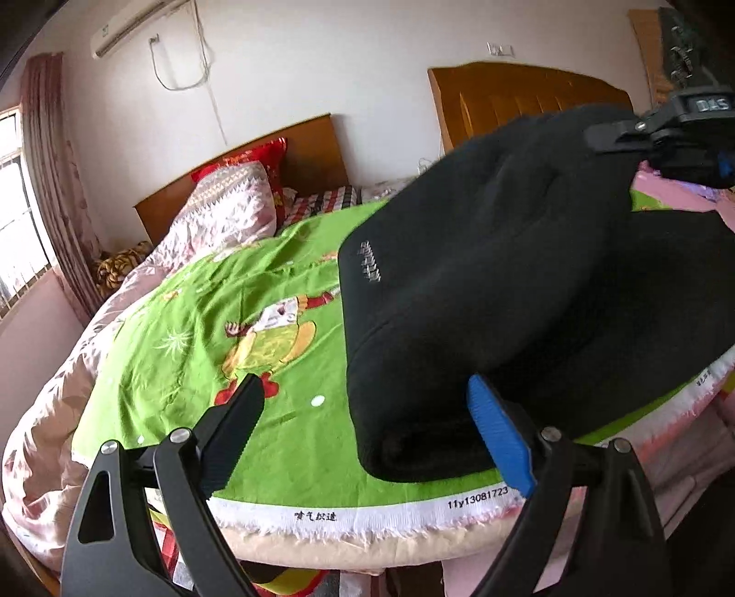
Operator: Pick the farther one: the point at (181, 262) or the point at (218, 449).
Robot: The point at (181, 262)
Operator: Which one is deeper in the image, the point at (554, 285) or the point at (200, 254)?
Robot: The point at (200, 254)
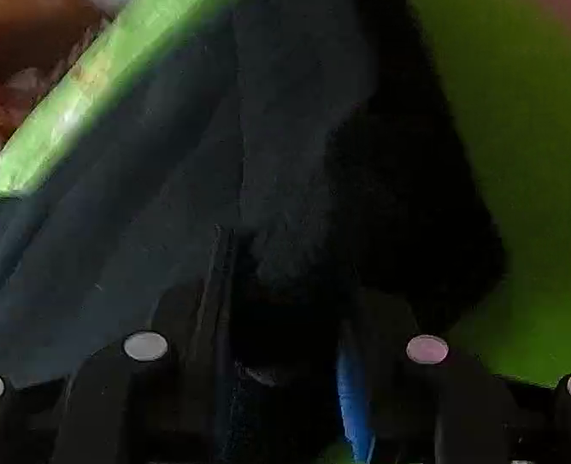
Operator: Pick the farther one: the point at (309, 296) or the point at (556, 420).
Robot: The point at (309, 296)
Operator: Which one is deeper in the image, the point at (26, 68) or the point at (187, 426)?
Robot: The point at (26, 68)
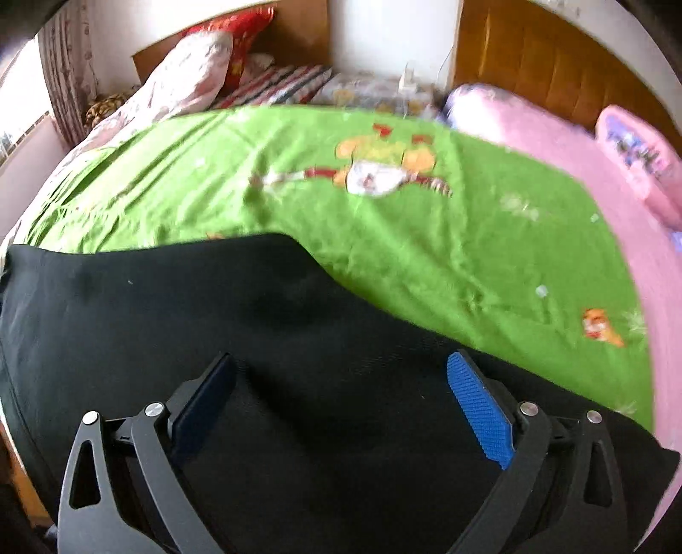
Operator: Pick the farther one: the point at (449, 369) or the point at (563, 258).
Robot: The point at (563, 258)
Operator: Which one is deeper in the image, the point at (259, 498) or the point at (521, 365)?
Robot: The point at (521, 365)
